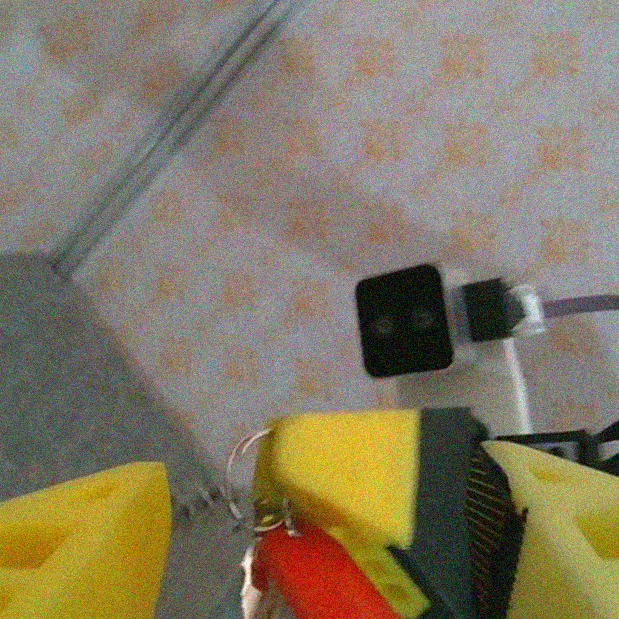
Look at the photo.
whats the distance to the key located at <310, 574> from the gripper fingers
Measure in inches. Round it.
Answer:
3 inches
